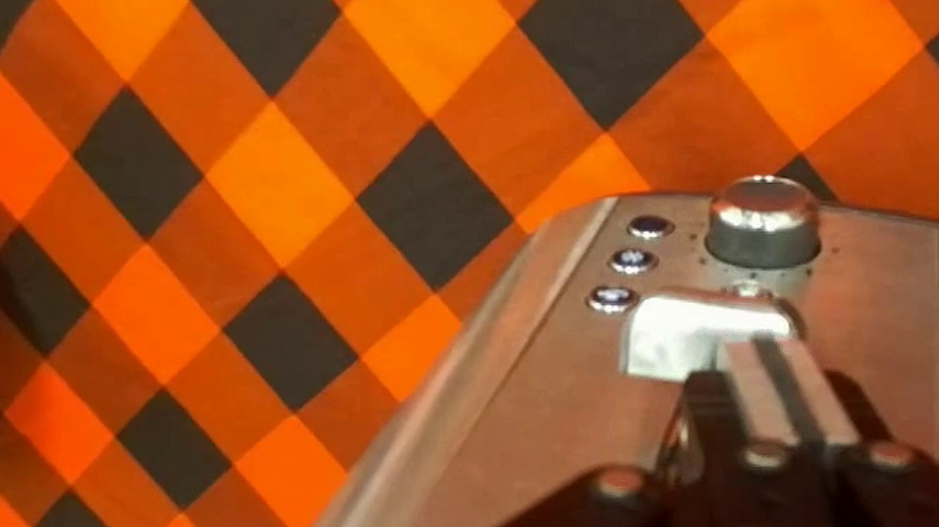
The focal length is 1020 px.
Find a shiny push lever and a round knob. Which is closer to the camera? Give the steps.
Shiny push lever: pixel (692, 333), depth: about 19.1 cm
Round knob: pixel (763, 223), depth: about 22.7 cm
Comparison: 19.1 < 22.7
Closer: shiny push lever
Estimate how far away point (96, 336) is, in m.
0.392
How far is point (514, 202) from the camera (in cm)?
31.0
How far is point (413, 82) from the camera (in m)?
0.307
